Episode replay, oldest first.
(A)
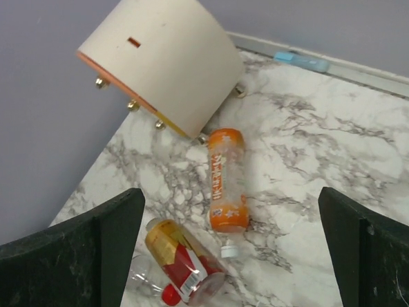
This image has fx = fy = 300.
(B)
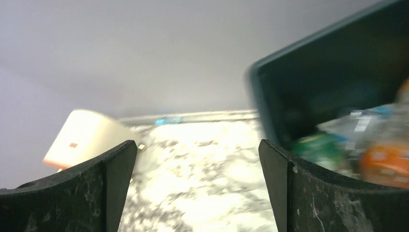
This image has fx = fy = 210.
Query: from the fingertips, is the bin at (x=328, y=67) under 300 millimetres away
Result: Yes.
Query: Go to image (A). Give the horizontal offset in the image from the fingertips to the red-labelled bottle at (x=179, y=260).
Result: 90 millimetres left.
